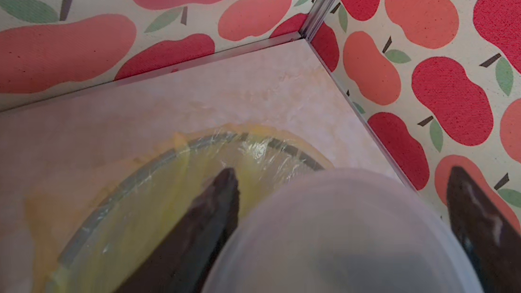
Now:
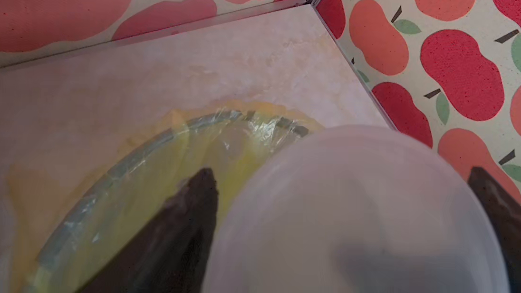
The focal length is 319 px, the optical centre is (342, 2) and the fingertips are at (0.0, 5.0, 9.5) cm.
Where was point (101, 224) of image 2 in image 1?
[111, 236]
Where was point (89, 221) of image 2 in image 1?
[102, 229]
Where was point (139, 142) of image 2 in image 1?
[146, 160]
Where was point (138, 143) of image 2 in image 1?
[144, 161]
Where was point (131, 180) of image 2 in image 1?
[139, 193]
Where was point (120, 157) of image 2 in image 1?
[129, 173]
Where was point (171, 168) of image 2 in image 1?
[174, 185]
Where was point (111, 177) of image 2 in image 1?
[122, 190]
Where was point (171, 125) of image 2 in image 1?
[174, 145]
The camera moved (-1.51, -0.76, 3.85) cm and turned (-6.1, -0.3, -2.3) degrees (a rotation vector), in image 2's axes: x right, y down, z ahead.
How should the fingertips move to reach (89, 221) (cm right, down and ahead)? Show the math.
Same point in image 1: (102, 229)
Lens distortion: small
Corrected for the turn = (102, 229) rotated by (6.1, 0.3, 2.3) degrees = (112, 172)
Shift in y = 172 - 221 = -49 px
Pixels from centre = 172 - 2 = 170 px
Depth = (focal length * move down - pixels from centre * move ahead) / shift = (319 * (-0.76) - 170 * 3.85) / (-49) = (-242.44 - 654.5) / (-49) = -896.94 / (-49) = 18.3 cm
Right of the camera ~ -14.6 cm
Down from the camera ~ 11.8 cm
Offset = (right, down, depth) - fingertips = (-14.6, 11.8, 18.3) - (0.0, 5.0, 9.5) = (-14.6, 6.8, 8.8) cm
Would the fingertips close on that exact spot? no
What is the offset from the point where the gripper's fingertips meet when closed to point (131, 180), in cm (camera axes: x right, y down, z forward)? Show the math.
Same point in image 1: (139, 193)
Lens distortion: small
Corrected for the turn = (139, 193) rotated by (6.1, 0.3, 2.3) degrees = (146, 141)
Shift in y = 141 - 180 = -39 px
Pixels from centre = 141 - 2 = 139 px
Depth = (focal length * move down - pixels from centre * move ahead) / shift = (319 * (-0.76) - 139 * 3.85) / (-39) = (-242.44 - 535.15) / (-39) = -777.59 / (-39) = 19.9 cm
Right of the camera ~ -13.2 cm
Down from the camera ~ 10.4 cm
Offset = (right, down, depth) - fingertips = (-13.2, 10.4, 19.9) - (0.0, 5.0, 9.5) = (-13.2, 5.4, 10.4) cm
Would the fingertips close on that exact spot? no
